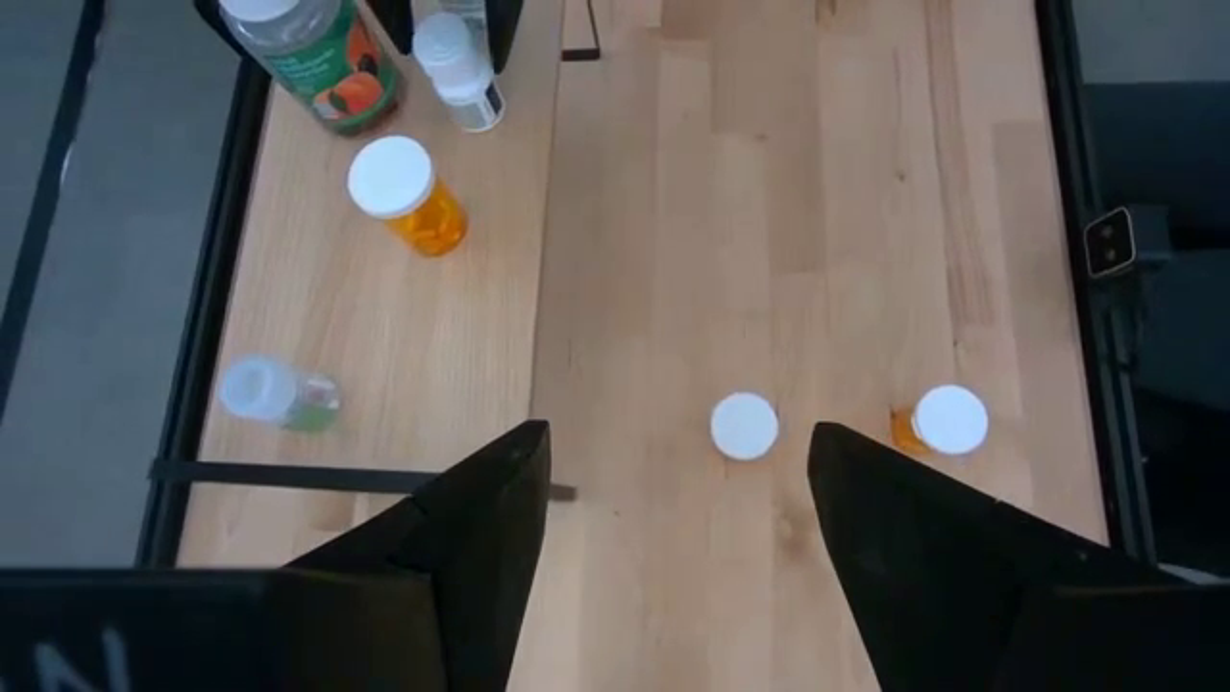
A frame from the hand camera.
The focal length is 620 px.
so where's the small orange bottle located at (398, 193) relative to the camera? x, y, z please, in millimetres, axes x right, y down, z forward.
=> (-116, -83, 324)
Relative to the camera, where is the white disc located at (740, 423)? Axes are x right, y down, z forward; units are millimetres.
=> (81, 48, 419)
